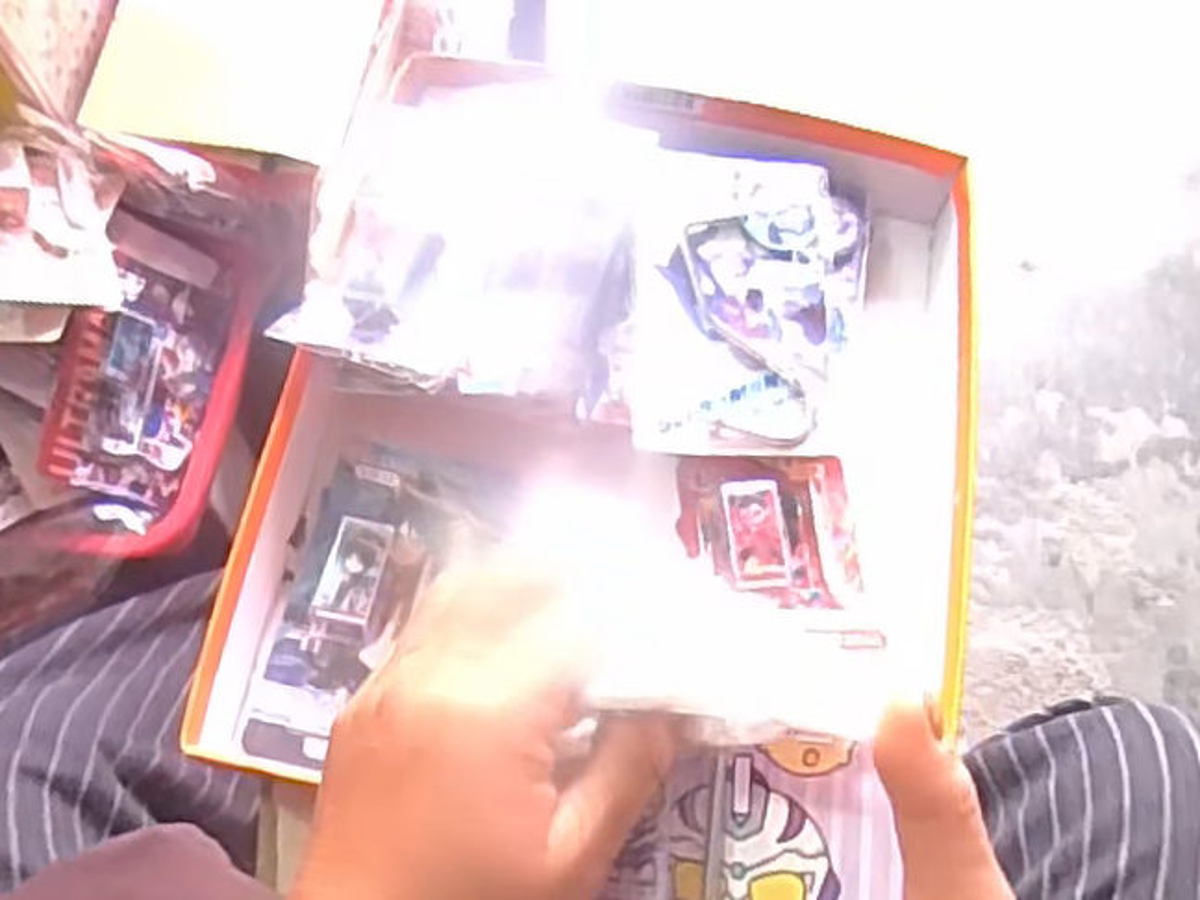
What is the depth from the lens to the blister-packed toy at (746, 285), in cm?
46.1
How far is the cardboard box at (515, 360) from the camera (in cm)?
43.4
